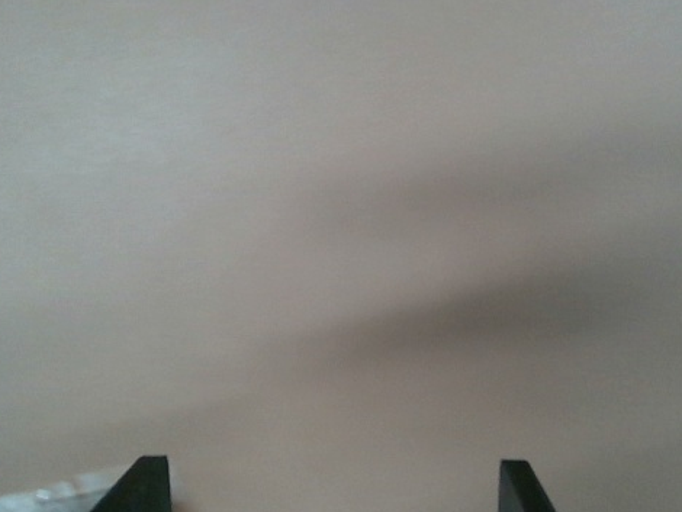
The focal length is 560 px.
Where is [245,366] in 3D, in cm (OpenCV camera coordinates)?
(-5.4, 6.4, 32.7)

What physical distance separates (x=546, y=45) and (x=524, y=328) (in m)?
0.154

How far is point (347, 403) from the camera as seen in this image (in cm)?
32.9

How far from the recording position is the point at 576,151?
29.5 cm

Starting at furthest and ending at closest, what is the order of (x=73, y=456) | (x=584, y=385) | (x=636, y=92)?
(x=73, y=456), (x=584, y=385), (x=636, y=92)

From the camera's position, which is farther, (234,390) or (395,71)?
(234,390)

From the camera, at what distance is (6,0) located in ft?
0.960

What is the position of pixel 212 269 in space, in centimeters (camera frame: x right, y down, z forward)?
(-7.1, 0.7, 31.6)

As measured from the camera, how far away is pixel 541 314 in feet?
1.030

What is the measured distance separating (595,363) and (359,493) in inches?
6.41

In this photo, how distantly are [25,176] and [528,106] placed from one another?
0.271 metres

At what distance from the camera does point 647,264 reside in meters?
0.306

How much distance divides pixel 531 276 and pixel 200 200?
7.37 inches

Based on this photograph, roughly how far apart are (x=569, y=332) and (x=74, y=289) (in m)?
0.282

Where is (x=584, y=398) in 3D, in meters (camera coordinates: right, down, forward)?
(0.145, 0.085, 0.323)

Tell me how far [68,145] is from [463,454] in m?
0.283

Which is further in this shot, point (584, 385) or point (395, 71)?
point (584, 385)

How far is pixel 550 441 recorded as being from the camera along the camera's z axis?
1.081ft

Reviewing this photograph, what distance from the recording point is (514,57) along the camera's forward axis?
28.7cm

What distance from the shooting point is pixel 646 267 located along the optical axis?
1.005 feet

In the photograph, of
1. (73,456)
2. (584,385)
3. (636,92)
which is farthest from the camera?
(73,456)

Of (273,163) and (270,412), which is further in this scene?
(270,412)

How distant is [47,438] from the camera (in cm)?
34.1
